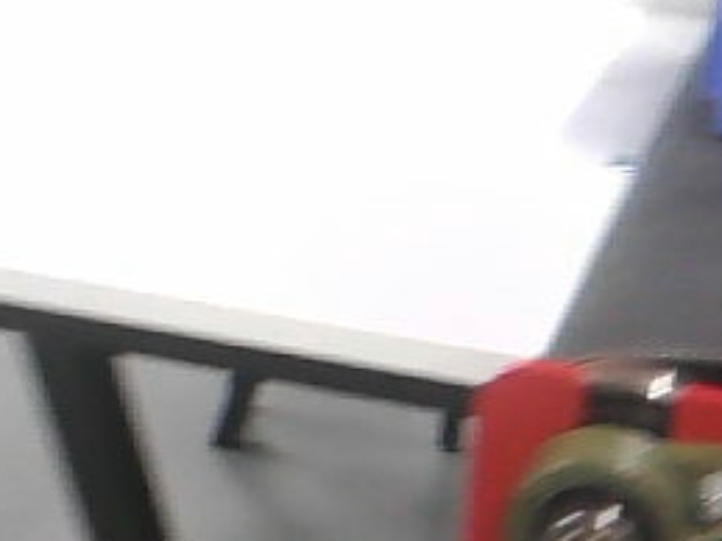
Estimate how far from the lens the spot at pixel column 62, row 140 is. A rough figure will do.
Around 840 millimeters.

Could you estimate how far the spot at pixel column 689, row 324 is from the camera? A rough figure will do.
Around 562 millimeters.

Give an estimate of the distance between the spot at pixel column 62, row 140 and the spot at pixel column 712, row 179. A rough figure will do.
Around 382 millimeters.

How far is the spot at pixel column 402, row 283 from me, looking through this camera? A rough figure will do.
Around 647 millimeters.

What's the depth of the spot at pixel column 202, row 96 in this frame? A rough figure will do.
Around 929 millimeters.

